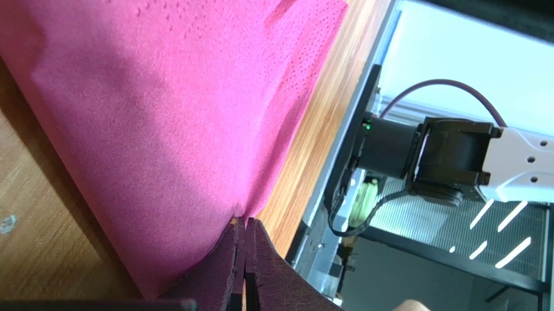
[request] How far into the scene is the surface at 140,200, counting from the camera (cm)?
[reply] 8 cm or so.
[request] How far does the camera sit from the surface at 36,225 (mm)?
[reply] The surface at 36,225 sits about 63 mm away.
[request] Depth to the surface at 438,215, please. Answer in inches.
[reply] Roughly 180 in.
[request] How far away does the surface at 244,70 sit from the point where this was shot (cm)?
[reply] That's 11 cm.
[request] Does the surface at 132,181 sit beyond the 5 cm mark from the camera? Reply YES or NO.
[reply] YES
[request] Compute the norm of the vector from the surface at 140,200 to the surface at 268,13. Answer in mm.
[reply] It comes to 67 mm.
